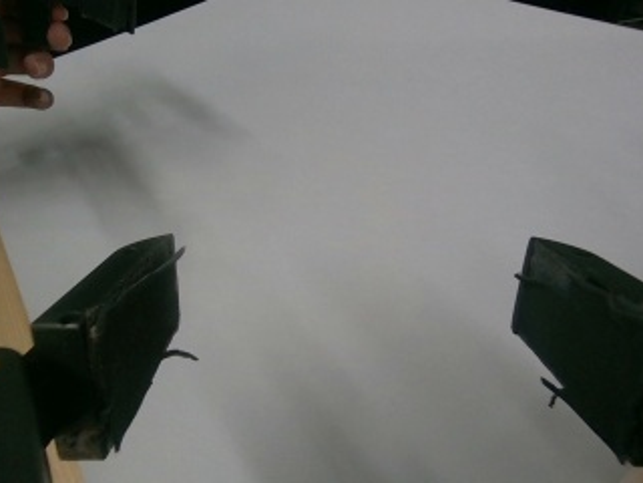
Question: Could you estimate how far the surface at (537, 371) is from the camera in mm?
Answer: 189

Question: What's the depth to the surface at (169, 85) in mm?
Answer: 403

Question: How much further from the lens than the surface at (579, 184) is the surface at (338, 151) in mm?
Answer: 45

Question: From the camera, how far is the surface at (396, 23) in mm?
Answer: 441

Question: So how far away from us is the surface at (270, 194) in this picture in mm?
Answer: 285

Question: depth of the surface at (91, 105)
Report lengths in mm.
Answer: 394

